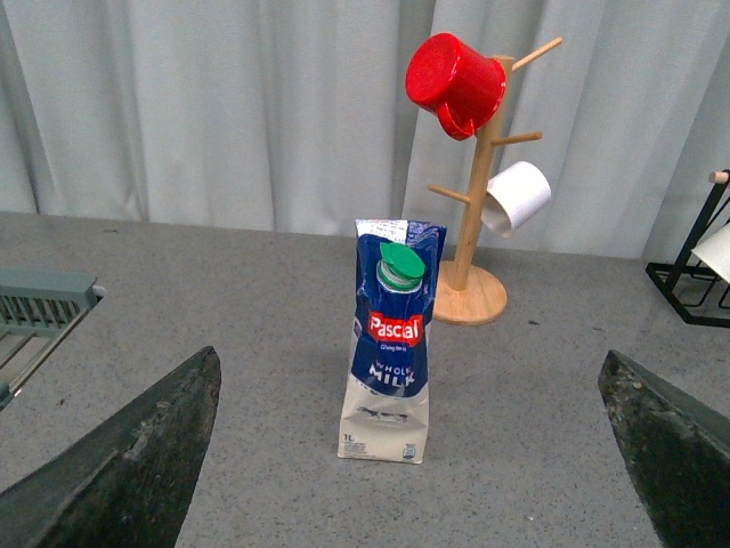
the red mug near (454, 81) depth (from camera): 39.5 cm
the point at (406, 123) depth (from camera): 63.1 cm
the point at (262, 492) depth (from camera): 36.3 cm
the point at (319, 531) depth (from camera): 34.1 cm
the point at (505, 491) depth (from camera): 37.6 cm
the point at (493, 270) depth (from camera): 66.7 cm
